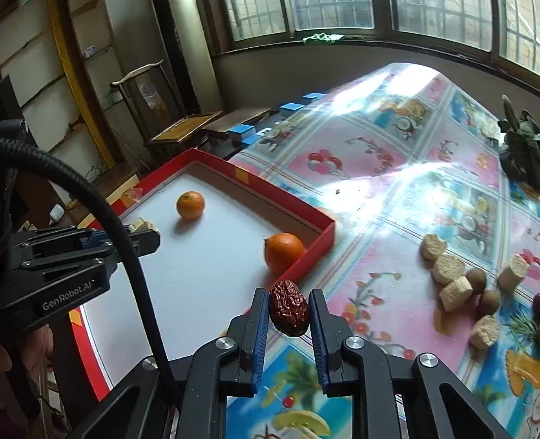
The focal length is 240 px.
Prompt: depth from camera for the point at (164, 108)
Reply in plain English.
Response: 1481 mm, roughly.

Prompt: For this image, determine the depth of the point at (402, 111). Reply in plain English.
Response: The camera is 331 mm from the point at (402, 111).

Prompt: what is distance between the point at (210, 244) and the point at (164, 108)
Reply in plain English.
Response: Estimated: 1638 mm.

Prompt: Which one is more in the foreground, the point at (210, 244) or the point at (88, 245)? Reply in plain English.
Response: The point at (88, 245).

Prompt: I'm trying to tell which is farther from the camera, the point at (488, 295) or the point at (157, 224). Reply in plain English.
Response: I think the point at (157, 224).

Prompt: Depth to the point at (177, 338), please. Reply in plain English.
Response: Maybe 179 mm.

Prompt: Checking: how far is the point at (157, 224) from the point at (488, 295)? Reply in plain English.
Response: Around 361 mm.

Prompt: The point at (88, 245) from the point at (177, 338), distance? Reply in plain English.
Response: Somewhere around 107 mm.

